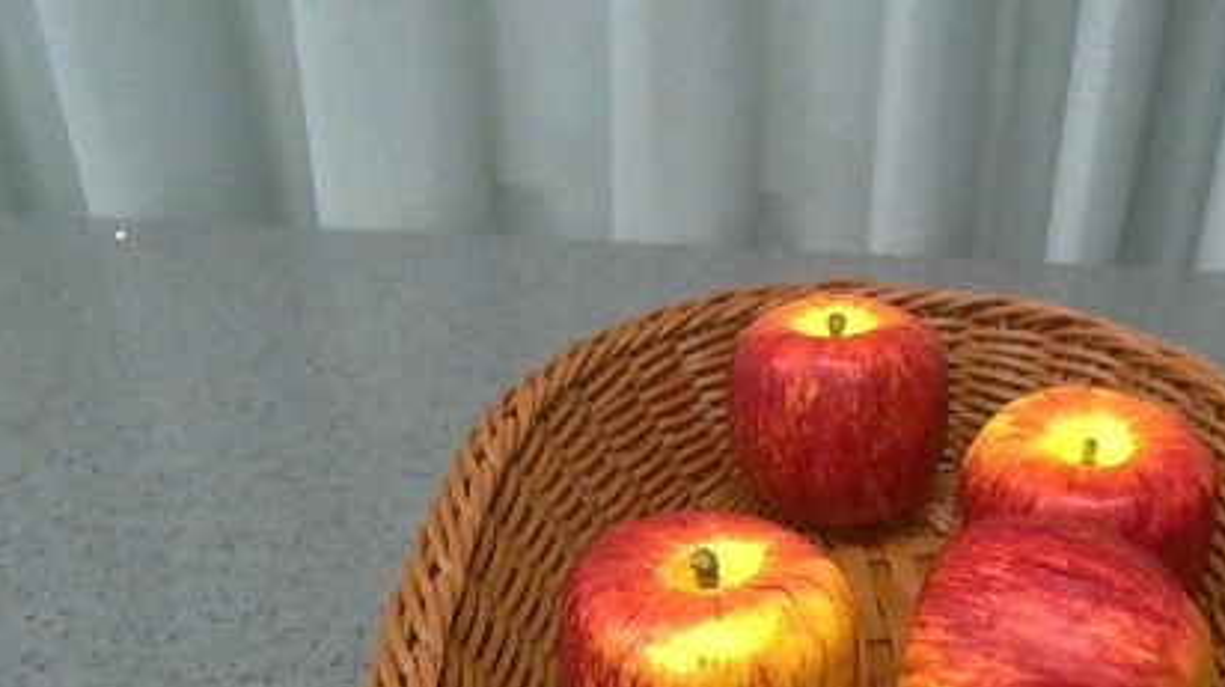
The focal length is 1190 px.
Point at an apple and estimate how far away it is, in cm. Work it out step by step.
Location: (706, 629)
Opposite edges: (560, 679), (854, 679)
Size in pixels = 854 − 560 = 294 px
Real size ≈ 6.2 cm
Distance = focal length × real size ÷ size in pixels = 1190 × 6.2 ÷ 294 = 25.1 cm
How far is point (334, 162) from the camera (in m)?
0.64
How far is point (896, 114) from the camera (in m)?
0.62
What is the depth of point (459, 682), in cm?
25.3
